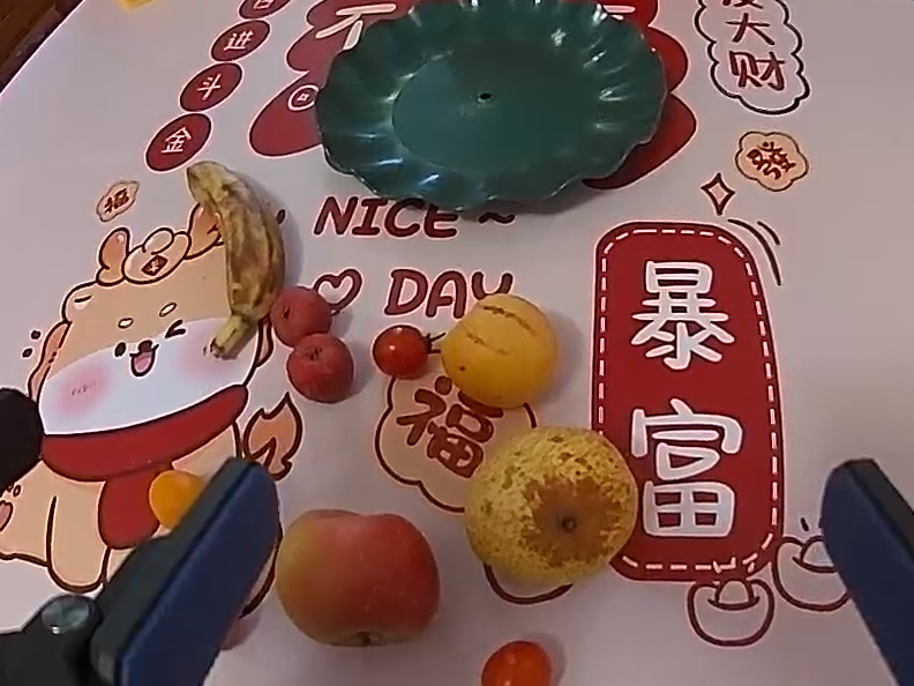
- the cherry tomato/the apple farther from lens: The cherry tomato.
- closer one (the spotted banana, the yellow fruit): The yellow fruit.
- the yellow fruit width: 2.1 inches.
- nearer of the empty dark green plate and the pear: The pear.
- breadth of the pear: 2.8 inches.
